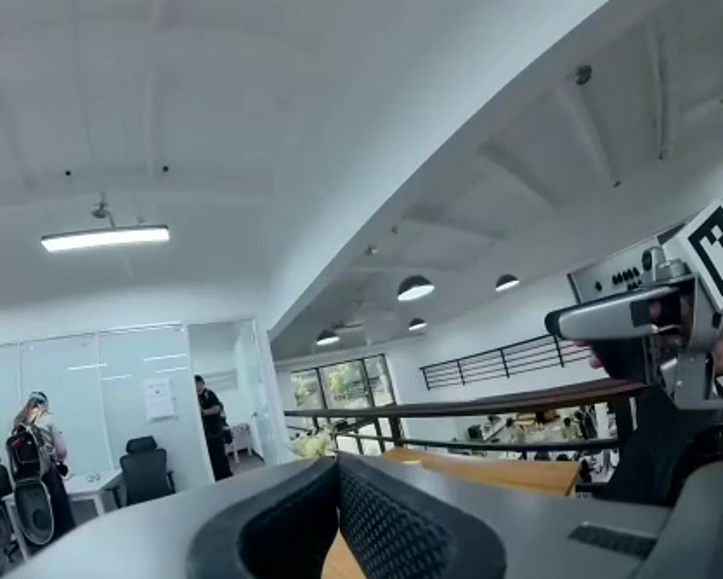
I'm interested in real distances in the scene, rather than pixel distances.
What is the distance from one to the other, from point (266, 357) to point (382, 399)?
5736 mm

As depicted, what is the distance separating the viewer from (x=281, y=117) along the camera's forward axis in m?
2.365

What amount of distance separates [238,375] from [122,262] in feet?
7.898

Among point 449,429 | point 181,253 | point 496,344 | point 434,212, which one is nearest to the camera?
point 181,253

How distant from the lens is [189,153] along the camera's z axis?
89.92 inches

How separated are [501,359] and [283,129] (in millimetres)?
7381

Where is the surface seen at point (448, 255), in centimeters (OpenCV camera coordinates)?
(213.8, -86.0, 647.6)

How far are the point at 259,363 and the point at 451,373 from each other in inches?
265.04

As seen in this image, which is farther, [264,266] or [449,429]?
[449,429]

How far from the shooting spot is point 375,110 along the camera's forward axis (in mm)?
1661

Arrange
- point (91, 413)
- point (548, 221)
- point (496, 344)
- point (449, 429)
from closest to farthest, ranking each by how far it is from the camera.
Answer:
point (91, 413), point (548, 221), point (496, 344), point (449, 429)

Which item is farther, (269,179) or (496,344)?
(496,344)

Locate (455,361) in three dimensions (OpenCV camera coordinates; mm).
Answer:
(2987, 2195, 7892)

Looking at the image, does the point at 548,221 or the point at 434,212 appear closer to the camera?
the point at 434,212

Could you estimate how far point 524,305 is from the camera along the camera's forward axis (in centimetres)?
651.9

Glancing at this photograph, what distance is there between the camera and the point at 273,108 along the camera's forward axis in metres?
2.244

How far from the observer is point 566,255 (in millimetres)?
5713

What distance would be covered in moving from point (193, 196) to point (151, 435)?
9.233ft

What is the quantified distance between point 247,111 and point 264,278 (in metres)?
2.266

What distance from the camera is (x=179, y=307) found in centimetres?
291.8

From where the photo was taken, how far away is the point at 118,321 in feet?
7.873

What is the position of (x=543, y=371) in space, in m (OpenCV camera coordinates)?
(4.739, 1.941, 5.914)

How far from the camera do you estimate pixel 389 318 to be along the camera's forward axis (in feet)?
23.820
